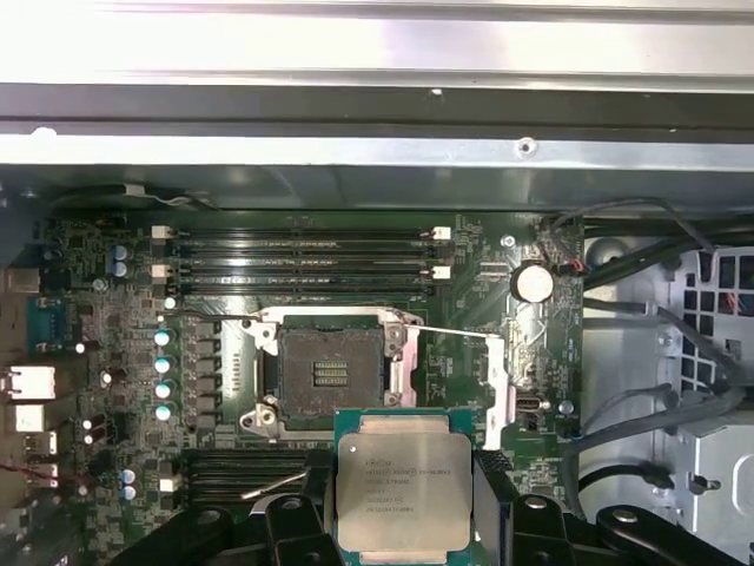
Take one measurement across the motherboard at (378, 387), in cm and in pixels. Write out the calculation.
Actual span ≈ 28.4 cm
Edges: (58, 387), (579, 387)
Apparent span = 579 - 58 = 521 px
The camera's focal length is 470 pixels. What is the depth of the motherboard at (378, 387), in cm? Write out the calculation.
Distance from the camera = focal length · actual span / apparent span = 470 · 28.4 / 521 = 25.6 cm
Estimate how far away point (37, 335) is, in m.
0.25
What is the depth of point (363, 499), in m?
0.14
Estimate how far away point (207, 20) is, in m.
0.27
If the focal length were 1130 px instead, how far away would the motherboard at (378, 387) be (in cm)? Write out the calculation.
Distance from the camera = focal length · actual span / apparent span = 1130 · 28.4 / 521 = 61.6 cm
